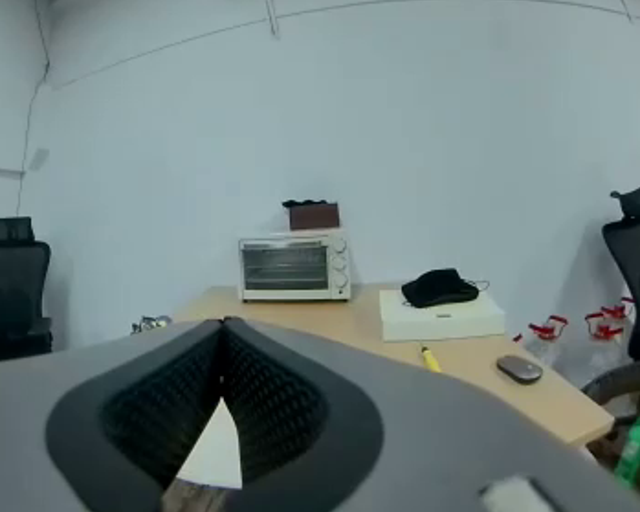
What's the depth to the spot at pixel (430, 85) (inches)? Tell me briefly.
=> The spot at pixel (430, 85) is at a depth of 45.6 in.
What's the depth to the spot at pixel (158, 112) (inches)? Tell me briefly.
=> The spot at pixel (158, 112) is at a depth of 45.4 in.
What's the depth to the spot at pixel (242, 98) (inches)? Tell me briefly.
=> The spot at pixel (242, 98) is at a depth of 45.5 in.
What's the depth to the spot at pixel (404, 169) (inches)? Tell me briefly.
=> The spot at pixel (404, 169) is at a depth of 48.2 in.
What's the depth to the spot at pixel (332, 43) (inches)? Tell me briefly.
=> The spot at pixel (332, 43) is at a depth of 44.0 in.
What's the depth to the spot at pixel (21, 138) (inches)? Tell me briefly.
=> The spot at pixel (21, 138) is at a depth of 38.8 in.
